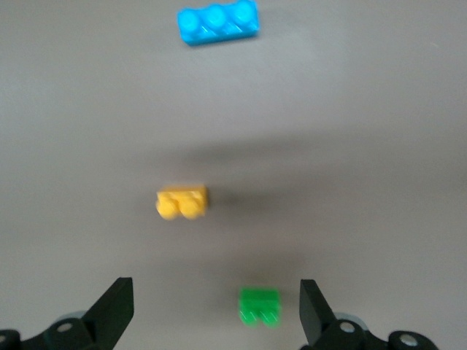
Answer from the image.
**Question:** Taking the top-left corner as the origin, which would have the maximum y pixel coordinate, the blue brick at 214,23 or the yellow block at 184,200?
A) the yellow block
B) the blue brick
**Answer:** A) the yellow block

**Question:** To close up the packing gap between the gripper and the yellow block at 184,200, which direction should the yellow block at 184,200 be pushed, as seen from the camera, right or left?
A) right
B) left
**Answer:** A) right

